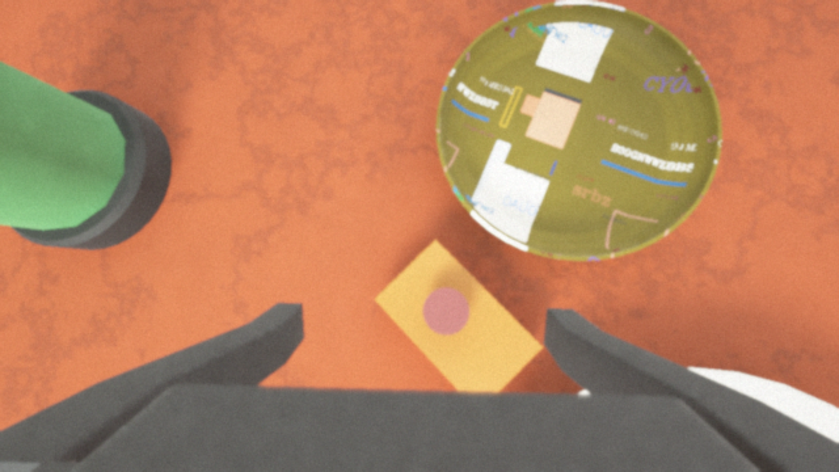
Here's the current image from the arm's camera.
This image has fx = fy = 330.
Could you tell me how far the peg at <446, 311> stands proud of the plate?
Approx. 0.8 cm
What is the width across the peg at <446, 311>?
Approx. 2.0 cm
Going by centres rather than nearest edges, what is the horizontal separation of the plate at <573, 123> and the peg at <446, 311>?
Approx. 10.8 cm
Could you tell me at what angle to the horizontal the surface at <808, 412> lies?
Approx. 29 deg
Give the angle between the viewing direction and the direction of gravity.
Approx. 10 deg
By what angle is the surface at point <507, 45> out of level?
Approx. 38 deg
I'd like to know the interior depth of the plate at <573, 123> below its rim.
Approx. 1.5 cm
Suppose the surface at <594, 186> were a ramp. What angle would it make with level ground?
Approx. 0 deg
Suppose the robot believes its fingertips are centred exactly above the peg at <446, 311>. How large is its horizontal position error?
Approx. 0.8 cm
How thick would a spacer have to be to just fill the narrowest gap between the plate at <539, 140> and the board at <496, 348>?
Approx. 2.0 cm
